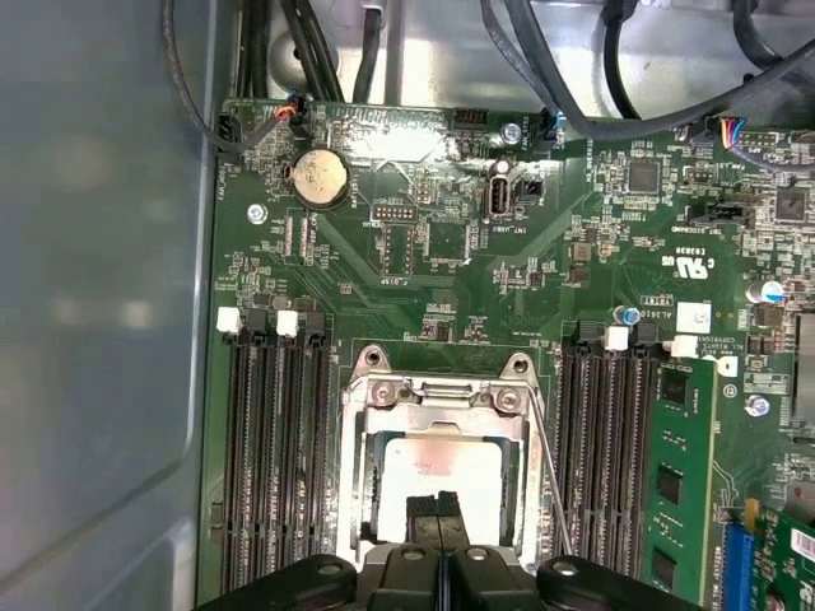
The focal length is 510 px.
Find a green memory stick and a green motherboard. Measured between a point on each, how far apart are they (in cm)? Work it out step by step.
Green memory stick: pixel (675, 472), depth ~ 17.3 cm
Green motherboard: pixel (420, 267), depth ~ 19.2 cm
Difference in the image plane ~ 11.3 cm
Depth difference = 19.2 - 17.3 = 1.9 cm
Distance = sqrt(difference in the image plane**2 + depth difference**2) = sqrt(11.3**2 + 1.9**2) = 11.5 cm
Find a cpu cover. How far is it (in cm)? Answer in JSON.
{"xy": [439, 399], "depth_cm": 18.6}
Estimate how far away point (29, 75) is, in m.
0.10
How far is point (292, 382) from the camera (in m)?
0.19
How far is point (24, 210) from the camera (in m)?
0.10
